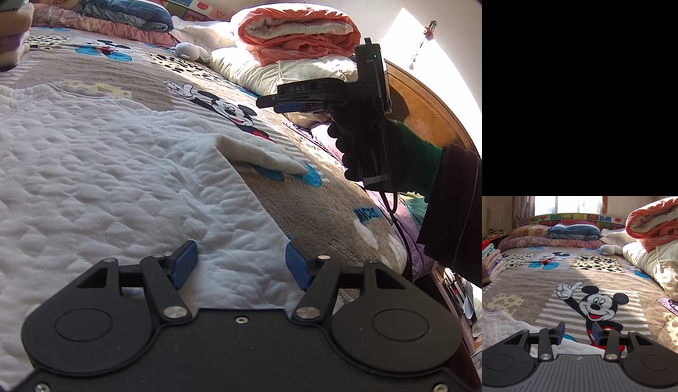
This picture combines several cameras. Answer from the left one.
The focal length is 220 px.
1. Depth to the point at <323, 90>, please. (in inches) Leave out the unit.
8.7
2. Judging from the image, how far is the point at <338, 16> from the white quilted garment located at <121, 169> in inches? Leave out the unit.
41.4
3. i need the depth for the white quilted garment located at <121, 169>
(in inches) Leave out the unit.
6.4
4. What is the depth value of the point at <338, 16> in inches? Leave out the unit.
26.7
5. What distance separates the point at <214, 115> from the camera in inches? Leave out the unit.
16.2
